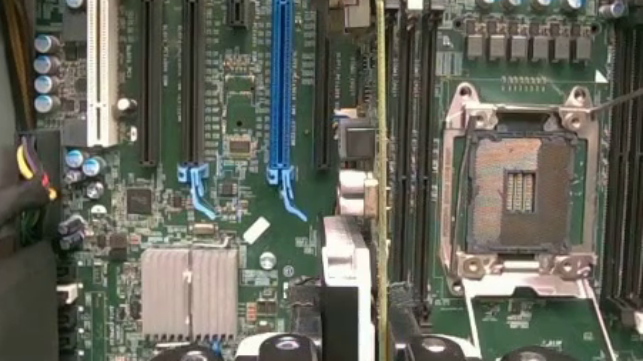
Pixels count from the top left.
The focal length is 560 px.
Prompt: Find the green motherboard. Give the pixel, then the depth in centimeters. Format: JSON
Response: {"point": [217, 143], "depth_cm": 27}

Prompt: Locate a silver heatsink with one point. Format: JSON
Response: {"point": [190, 291]}

